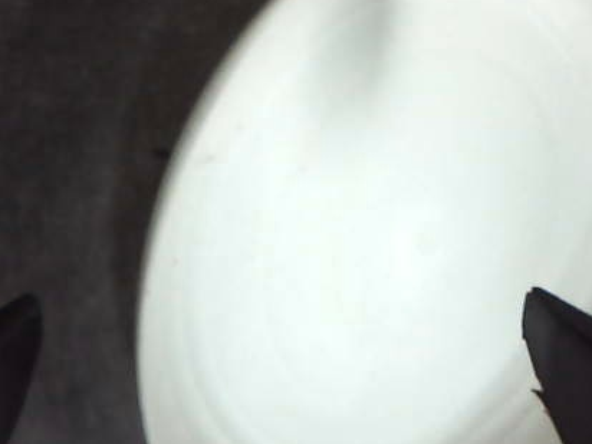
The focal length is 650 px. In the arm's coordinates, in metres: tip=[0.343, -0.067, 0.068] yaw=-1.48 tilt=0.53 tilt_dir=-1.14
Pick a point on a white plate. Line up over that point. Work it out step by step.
White plate: at (457, 119)
Where the gripper would land: (201, 243)
Error right in the image ~ 0.086 m
Error up in the image ~ 0.024 m
Image right, in the arm's axes = (cos(yaw), sin(yaw)) = (cos(-1.48), sin(-1.48)) = (0.091, -0.996)
Image up, in the arm's axes = (-sin(yaw), cos(yaw)) = (0.996, 0.091)
Move = error right * image right + error up * image up = 0.086 * (0.091, -0.996) + 0.024 * (0.996, 0.091) = (0.032, -0.083) m
New position = tip + move = (0.343, -0.067) + (0.032, -0.083) = (0.375, -0.150) m
Distance to move = sqrt(0.032**2 + (-0.083)**2) = 0.089 m
Already lined up (within 0.02 m)? 0.089 >= 0.02, so no
